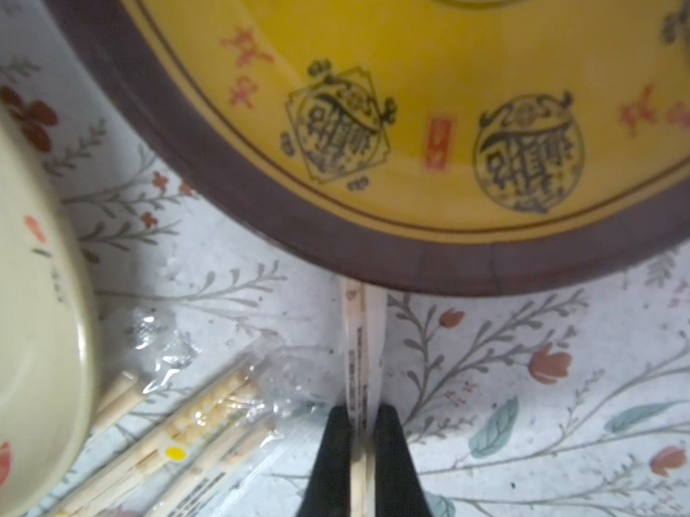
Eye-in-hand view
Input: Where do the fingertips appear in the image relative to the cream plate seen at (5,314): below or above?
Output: In the image, the fingertips are below the cream plate seen at (5,314).
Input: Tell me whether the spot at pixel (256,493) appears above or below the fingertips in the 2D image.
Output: In the 2D image, the spot at pixel (256,493) is below the fingertips.
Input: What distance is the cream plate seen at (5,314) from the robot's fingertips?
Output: 101mm in a straight line.
